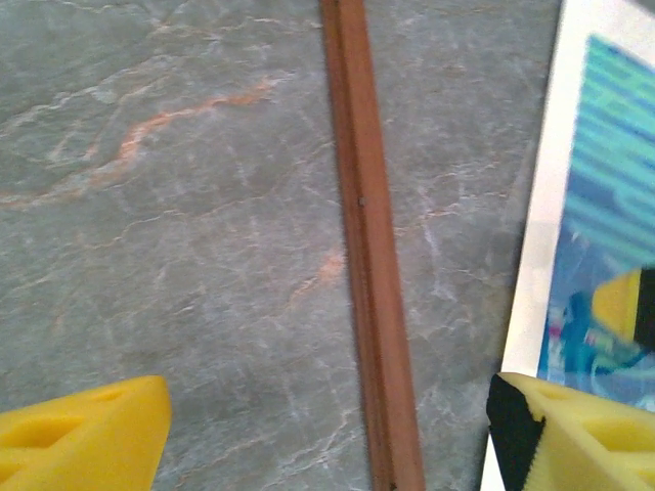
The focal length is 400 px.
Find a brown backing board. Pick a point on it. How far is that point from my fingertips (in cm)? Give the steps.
Where the fingertips would meet: pixel (327, 395), depth ≈ 9.4 cm
Brown backing board: pixel (385, 370), depth ≈ 19.1 cm
Forward = object depth − fingertip depth = 19.1 − 9.4 = 9.7 cm
Right of the fingertips ≈ 2.9 cm
Down from the fingertips ≈ 2.4 cm
Straight-line distance = √(forward² + right² + down²) = √(9.7² + 2.9² + 2.4²) = 10.4 cm
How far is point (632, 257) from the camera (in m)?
0.267
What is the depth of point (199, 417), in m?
0.177
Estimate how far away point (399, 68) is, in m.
0.242
